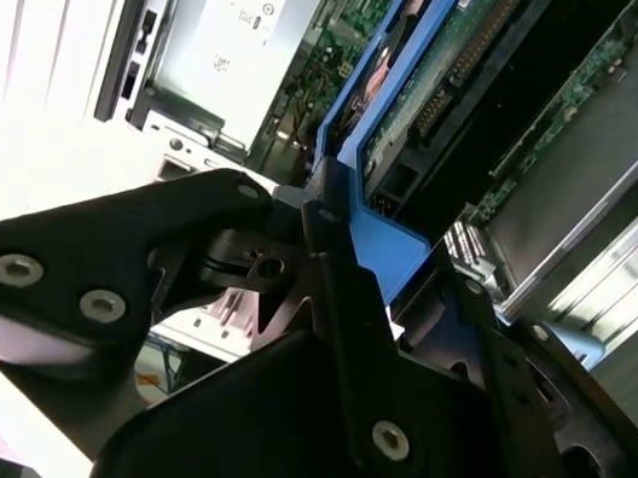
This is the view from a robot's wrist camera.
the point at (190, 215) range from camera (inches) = 4
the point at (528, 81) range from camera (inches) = 4
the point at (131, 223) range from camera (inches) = 3
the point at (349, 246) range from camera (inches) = 4
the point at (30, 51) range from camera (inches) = 19
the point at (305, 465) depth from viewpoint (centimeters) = 6
